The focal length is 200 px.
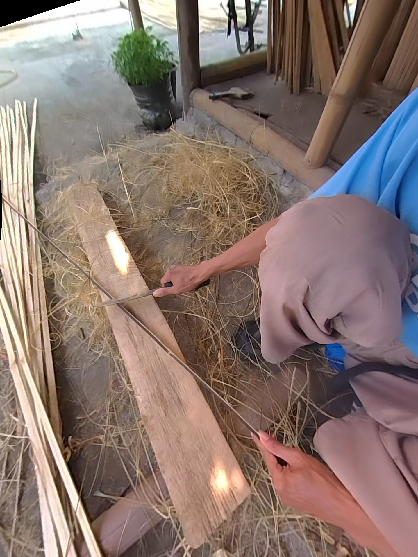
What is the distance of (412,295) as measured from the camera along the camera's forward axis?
223mm

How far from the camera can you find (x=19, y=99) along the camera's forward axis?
1.466 metres

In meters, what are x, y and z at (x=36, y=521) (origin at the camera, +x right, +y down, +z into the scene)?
(-0.354, 0.499, 0.411)

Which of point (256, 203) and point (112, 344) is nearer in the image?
point (112, 344)

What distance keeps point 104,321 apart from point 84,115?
4.885 ft

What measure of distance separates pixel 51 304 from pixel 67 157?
0.925 meters

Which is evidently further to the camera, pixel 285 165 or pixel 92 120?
pixel 92 120

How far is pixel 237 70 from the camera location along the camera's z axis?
991 mm

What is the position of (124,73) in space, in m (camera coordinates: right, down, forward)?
(-0.420, -1.019, 0.992)

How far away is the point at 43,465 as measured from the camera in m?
0.417

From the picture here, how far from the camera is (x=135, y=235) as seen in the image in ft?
2.574

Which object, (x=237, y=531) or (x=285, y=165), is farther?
(x=285, y=165)

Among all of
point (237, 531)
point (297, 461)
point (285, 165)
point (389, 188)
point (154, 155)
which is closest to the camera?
point (389, 188)

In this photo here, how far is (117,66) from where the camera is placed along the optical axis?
3.222 ft

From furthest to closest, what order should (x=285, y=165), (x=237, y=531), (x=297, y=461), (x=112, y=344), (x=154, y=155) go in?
(x=154, y=155) > (x=285, y=165) > (x=112, y=344) > (x=237, y=531) > (x=297, y=461)

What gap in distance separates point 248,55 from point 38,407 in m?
1.722

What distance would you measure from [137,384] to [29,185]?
103.4 centimetres

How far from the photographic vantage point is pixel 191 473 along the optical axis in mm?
359

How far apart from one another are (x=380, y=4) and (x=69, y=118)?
1617 mm

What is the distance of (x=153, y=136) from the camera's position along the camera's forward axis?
1142mm

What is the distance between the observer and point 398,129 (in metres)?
0.188

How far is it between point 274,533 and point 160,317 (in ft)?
1.620

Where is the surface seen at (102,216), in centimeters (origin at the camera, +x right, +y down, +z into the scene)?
(-38.2, -22.2, 71.9)
